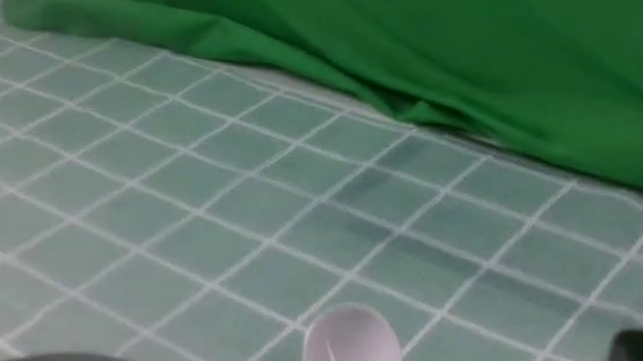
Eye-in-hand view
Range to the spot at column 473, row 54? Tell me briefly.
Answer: Depth: 0.556 m.
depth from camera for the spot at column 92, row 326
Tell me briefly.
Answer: 0.457 m, roughly.
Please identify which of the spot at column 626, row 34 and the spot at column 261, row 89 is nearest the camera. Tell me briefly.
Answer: That's the spot at column 626, row 34.
